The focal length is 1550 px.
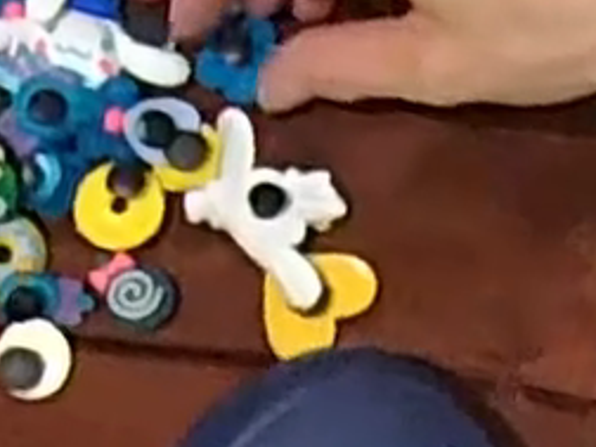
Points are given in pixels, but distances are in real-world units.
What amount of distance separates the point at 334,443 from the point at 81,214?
0.113 metres

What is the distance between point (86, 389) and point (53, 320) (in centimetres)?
2.1

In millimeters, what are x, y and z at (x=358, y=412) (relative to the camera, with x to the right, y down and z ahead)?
(14, 43, 352)

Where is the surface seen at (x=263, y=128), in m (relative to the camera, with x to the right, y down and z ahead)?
(-0.010, -0.026, 0.437)

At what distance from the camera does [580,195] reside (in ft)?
1.453

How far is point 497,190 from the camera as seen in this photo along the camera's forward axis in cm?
43.7

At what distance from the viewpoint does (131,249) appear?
424mm

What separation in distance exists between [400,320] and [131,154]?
8.7 cm

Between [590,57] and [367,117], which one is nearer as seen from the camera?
[590,57]

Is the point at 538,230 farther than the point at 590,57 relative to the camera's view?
Yes

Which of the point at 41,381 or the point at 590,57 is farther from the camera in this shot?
the point at 41,381

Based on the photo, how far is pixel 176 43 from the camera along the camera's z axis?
44.1cm

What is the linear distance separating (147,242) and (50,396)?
0.050m

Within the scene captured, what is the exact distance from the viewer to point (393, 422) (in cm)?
35.2

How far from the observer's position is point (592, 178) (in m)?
0.446

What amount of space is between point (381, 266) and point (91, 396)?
8.6 cm

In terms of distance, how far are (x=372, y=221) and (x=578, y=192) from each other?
0.196 feet

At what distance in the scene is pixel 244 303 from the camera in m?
0.425

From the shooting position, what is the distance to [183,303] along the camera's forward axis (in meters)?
0.424

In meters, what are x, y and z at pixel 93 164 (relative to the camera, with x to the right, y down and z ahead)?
(-0.057, -0.017, 0.430)

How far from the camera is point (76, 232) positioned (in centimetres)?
42.4
